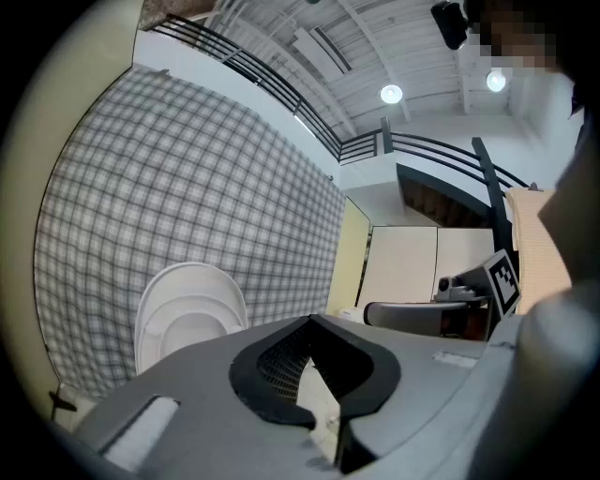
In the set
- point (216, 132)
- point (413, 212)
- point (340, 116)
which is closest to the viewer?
point (216, 132)

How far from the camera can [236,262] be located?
686 mm

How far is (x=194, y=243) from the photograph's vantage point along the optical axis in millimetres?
537

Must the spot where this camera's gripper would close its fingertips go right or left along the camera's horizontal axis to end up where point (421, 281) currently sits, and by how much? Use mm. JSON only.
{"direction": "right", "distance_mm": 1431}

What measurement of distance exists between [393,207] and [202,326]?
3.133 metres

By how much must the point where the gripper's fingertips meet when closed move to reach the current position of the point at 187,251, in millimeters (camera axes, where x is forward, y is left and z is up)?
(409, 505, 10)

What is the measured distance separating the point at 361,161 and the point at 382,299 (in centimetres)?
230.0

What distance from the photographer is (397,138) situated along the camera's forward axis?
1.921 m

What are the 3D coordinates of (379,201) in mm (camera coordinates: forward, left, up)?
(2411, -1433, 761)

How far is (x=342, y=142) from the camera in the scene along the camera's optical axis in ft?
8.816

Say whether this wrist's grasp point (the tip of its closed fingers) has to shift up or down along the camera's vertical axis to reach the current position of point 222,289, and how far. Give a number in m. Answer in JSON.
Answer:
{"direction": "down", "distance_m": 0.106}

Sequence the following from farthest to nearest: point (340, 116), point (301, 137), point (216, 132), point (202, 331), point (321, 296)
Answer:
point (340, 116), point (301, 137), point (321, 296), point (216, 132), point (202, 331)

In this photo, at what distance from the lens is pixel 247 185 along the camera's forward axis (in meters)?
0.690

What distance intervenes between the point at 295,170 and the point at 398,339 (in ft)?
3.405

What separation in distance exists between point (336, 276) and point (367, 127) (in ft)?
9.907

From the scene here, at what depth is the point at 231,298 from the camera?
0.441 metres

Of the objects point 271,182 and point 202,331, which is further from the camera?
point 271,182

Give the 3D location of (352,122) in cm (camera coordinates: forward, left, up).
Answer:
(229.5, -102.7, 243.5)

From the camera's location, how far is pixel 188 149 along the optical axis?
47.1 centimetres

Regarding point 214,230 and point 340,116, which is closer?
point 214,230

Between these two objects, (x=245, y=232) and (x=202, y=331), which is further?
(x=245, y=232)

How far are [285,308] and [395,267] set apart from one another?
59.18 inches

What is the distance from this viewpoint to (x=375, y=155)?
2135mm

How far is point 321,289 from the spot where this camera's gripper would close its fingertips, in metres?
1.198

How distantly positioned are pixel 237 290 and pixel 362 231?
5.782 feet

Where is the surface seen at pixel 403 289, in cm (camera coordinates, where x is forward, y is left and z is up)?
(150.3, -125.9, -59.3)

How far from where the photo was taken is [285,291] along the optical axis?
3.084 feet
